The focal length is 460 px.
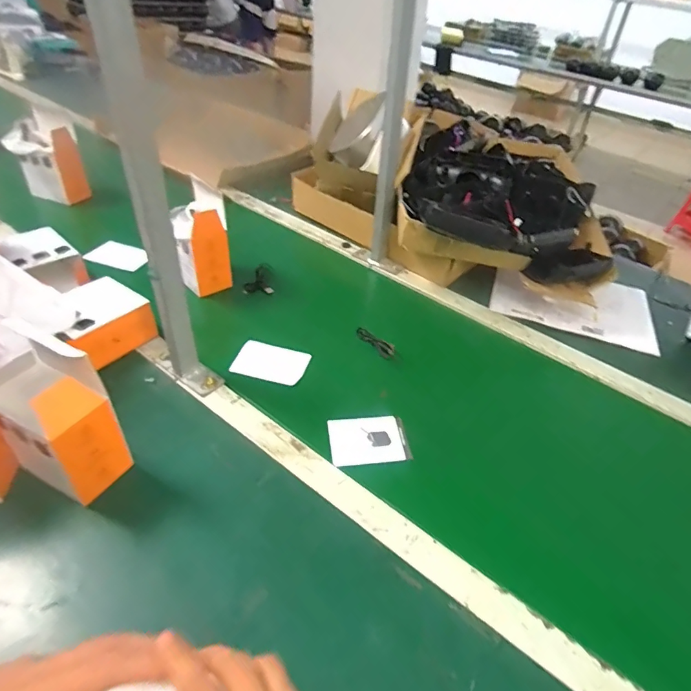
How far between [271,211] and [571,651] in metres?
0.922

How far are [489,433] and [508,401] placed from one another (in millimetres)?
65

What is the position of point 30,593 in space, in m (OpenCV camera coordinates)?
(-0.276, 0.218, 0.431)

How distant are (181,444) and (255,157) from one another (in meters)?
0.782

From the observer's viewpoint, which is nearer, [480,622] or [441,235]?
[480,622]

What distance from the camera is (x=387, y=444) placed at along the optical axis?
592mm

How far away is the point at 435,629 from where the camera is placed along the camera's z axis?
0.426m

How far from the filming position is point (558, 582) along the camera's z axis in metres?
0.633

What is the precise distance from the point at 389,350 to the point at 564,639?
41.8 cm

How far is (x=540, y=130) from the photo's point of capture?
2165 millimetres

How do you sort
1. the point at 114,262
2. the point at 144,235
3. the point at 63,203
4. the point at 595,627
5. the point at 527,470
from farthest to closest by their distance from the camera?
1. the point at 63,203
2. the point at 114,262
3. the point at 527,470
4. the point at 595,627
5. the point at 144,235

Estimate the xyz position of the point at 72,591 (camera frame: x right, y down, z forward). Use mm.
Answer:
(-241, 219, 433)

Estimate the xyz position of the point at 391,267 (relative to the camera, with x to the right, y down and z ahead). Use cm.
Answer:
(9.0, -15.1, 89.1)

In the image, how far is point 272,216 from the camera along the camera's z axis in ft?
3.356

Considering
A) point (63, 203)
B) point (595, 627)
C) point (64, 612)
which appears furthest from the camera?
point (63, 203)

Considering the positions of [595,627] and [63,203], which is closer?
[595,627]

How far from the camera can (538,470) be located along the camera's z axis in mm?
724

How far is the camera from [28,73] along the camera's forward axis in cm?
163.3

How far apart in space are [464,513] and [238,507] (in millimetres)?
405

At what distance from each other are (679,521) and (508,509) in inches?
9.08

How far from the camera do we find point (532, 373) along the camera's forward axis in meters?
0.775

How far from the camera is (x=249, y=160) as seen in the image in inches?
43.35

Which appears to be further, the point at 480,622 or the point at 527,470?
the point at 527,470
